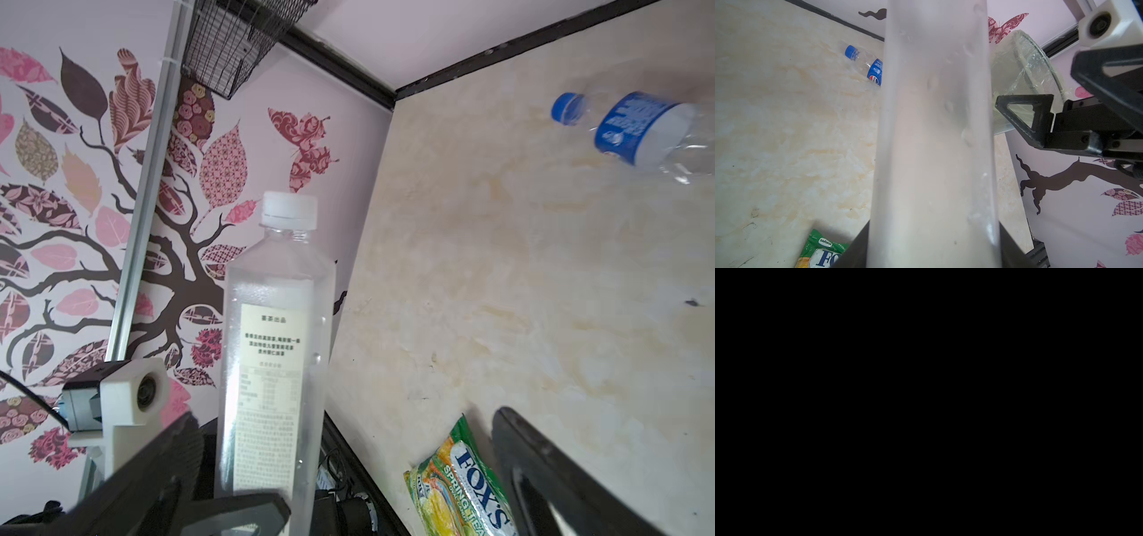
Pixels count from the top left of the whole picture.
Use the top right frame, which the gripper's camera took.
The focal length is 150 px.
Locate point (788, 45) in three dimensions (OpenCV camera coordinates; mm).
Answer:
(-335, -181, 350)

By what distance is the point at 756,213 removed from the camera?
247 millimetres

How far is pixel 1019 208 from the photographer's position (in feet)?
2.044

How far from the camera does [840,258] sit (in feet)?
0.184

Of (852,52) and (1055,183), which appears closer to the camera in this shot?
(852,52)

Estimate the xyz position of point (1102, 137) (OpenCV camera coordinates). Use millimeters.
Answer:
(161, 9, 140)

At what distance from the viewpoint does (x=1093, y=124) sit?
14.9 centimetres

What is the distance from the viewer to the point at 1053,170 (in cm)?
63.1

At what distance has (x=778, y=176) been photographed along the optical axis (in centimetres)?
27.4

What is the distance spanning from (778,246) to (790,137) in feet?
0.580

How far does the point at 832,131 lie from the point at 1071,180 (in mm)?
827

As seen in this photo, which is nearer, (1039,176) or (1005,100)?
(1005,100)

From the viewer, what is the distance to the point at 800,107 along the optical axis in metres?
0.325

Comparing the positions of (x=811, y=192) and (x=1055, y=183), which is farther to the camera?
(x=1055, y=183)

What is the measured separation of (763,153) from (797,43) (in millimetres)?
252

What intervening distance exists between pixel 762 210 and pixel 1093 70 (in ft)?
1.456

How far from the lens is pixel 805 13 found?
39.4 cm
